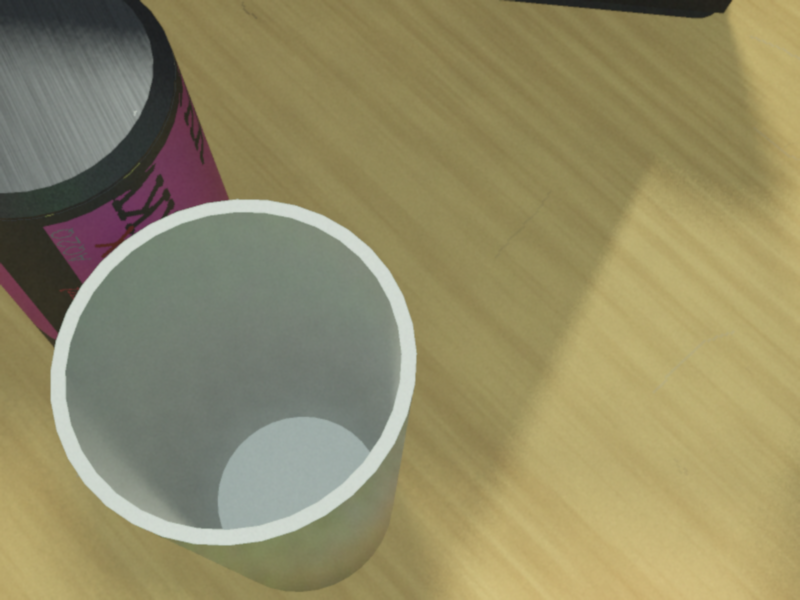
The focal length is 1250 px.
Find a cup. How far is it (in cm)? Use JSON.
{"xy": [242, 389], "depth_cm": 34.3}
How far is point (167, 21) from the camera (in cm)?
43.2
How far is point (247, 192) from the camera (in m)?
0.403
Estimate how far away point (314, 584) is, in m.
0.337
